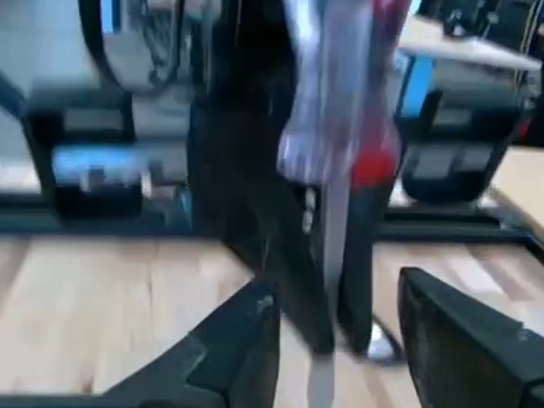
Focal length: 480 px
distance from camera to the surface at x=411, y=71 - 2.08 m
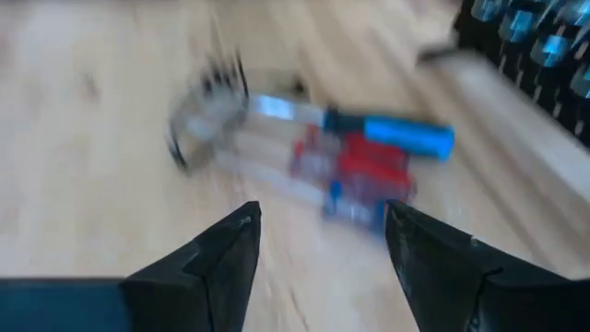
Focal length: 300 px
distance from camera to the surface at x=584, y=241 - 0.26 m
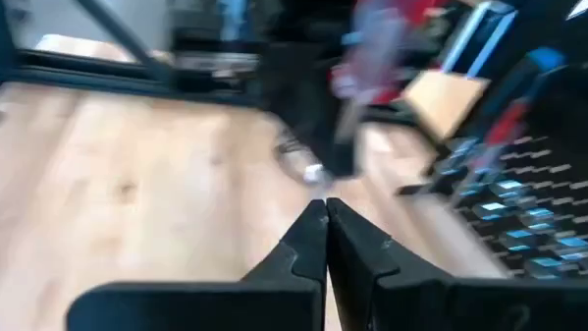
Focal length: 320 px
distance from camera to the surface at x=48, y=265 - 0.28 m
